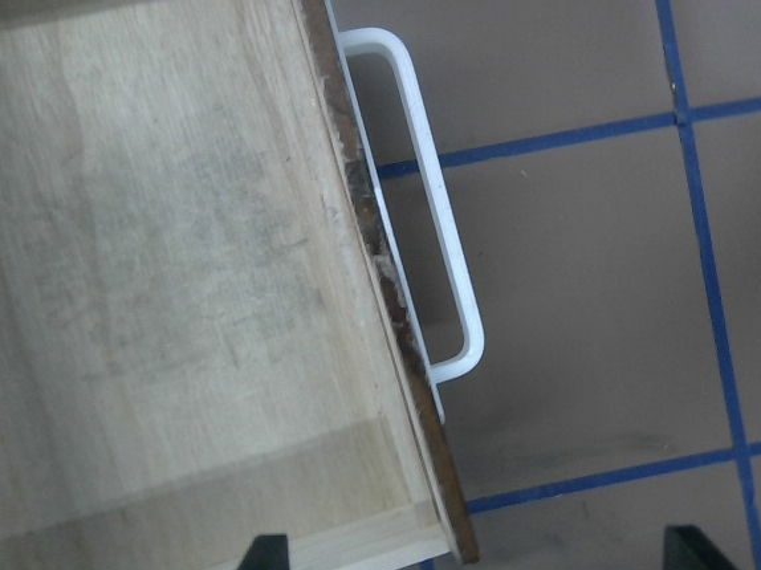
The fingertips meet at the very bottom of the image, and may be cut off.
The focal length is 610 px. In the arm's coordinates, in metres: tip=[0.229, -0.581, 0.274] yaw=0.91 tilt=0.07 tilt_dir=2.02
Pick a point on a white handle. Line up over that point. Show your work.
White handle: at (361, 40)
Going straight down, the gripper lands at: (448, 446)
Error right in the image ≈ -0.036 m
Error up in the image ≈ 0.183 m
Image right, in the arm's axes = (cos(yaw), sin(yaw)) = (cos(0.91), sin(0.91)) = (0.614, 0.790)
Image up, in the arm's axes = (-sin(yaw), cos(yaw)) = (-0.790, 0.614)
Move = error right * image right + error up * image up = -0.036 * (0.614, 0.790) + 0.183 * (-0.790, 0.614) = (-0.167, 0.084) m
New position = tip + move = (0.229, -0.581) + (-0.167, 0.084) = (0.062, -0.497) m
Distance to move = sqrt((-0.167)^2 + 0.084^2) = 0.187 m
Lined up to begin with (within 0.02 m)? 0.187 >= 0.02, so no
